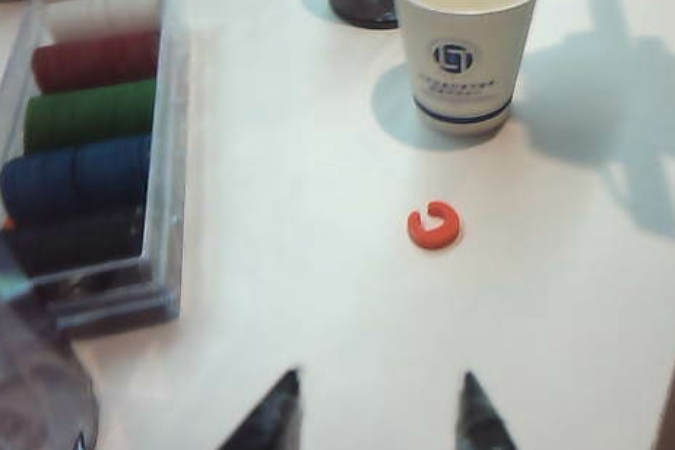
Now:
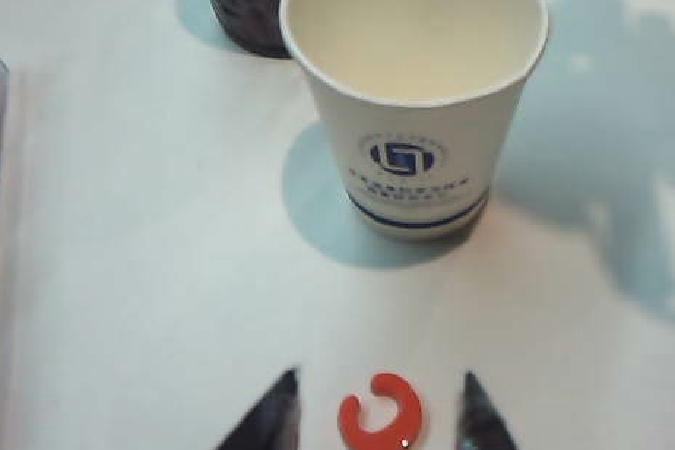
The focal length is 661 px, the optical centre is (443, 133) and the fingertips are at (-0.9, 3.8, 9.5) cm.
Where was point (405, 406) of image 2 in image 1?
[449, 220]
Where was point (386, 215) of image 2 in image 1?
[440, 111]
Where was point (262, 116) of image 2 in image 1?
[357, 63]
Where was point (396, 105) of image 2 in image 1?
[451, 13]
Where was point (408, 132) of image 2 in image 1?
[457, 36]
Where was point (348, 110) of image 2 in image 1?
[421, 23]
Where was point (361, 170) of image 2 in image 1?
[427, 72]
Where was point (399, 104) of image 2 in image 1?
[453, 13]
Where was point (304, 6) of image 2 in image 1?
out of view
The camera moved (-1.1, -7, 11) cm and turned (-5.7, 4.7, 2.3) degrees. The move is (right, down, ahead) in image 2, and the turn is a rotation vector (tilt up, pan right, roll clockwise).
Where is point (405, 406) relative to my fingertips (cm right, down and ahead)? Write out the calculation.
Match in image 1: (449, 220)
Lens distortion: small
Without the rotation = (449, 220) rotated by (5.7, -4.7, -2.3) degrees = (397, 155)
Disparity in y = 155 - 406 = -251 px
Pixels from centre = 155 - 133 = 22 px
Depth = (focal length * move down - pixels from centre * move ahead) / disparity = (661 * (-7) - 22 * 11) / (-251) = (-4627 - 242) / (-251) = -4869 / (-251) = 19.4 cm
Right of the camera = (x - centre x) * depth / focal length = (405 - 443) * 19.4 / 661 = -1.1 cm
Down from the camera = (y - centre y) * depth / focal length = (406 - 133) * 19.4 / 661 = 8.0 cm
From the fingertips = (right, down, depth) - fingertips = (-1.1, 8.0, 19.4) - (-0.9, 3.8, 9.5) = (-0.2, 4.2, 9.9) cm
Between the fingers? no
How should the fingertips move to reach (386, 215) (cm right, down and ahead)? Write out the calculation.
Match in image 1: (440, 111)
Lens distortion: small
Without the rotation = (440, 111) rotated by (5.7, -4.7, -2.3) degrees = (383, 46)
Disparity in y = 46 - 215 = -169 px
Pixels from centre = 46 - 133 = -87 px
Depth = (focal length * move down - pixels from centre * move ahead) / disparity = (661 * (-7) - (-87) * 11) / (-169) = (-4627 - (-957)) / (-169) = -3670 / (-169) = 21.7 cm
Right of the camera = (x - centre x) * depth / focal length = (386 - 443) * 21.7 / 661 = -1.9 cm
Down from the camera = (y - centre y) * depth / focal length = (215 - 133) * 21.7 / 661 = 2.7 cm
From the fingertips = (right, down, depth) - fingertips = (-1.9, 2.7, 21.7) - (-0.9, 3.8, 9.5) = (-1.0, -1.1, 12.2) cm
Between the fingers? no
